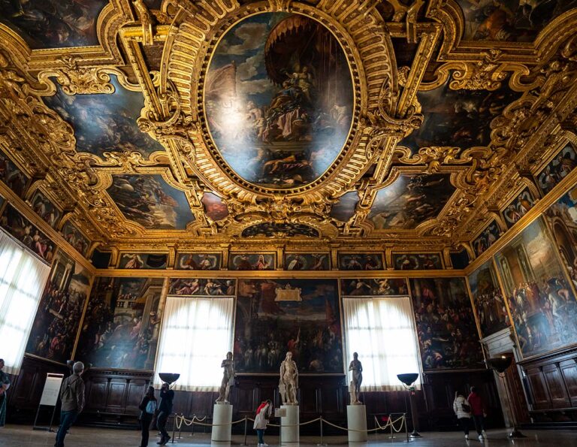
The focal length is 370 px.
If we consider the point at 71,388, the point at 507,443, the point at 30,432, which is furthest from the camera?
the point at 30,432

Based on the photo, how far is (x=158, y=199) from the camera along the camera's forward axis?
14086 millimetres

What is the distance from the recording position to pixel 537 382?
458 inches

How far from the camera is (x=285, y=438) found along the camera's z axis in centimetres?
974

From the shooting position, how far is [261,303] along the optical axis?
15.6 m

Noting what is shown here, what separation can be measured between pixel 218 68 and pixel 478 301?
13321 millimetres

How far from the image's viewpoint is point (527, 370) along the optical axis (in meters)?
12.2

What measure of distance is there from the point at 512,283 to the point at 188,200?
39.9 ft

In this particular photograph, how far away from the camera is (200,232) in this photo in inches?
637

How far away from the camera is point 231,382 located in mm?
10500

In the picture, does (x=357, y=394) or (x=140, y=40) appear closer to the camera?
(x=140, y=40)

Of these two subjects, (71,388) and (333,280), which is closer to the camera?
(71,388)

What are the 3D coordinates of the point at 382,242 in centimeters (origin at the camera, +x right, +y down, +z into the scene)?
(429, 85, 1667)

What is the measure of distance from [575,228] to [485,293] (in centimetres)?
544

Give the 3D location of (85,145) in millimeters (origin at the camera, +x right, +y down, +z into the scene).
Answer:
(-6333, -2435, 11430)

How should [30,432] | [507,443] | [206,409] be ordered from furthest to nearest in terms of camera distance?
[206,409]
[30,432]
[507,443]

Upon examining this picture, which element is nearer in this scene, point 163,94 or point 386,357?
point 163,94

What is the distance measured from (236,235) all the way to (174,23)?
986 centimetres

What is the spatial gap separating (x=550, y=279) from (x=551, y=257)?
653mm

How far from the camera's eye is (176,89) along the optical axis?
9422 mm

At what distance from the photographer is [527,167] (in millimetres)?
11617

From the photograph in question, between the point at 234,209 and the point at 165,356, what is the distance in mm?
6434

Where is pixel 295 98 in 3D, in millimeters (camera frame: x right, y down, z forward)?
(191, -3357, 9812)
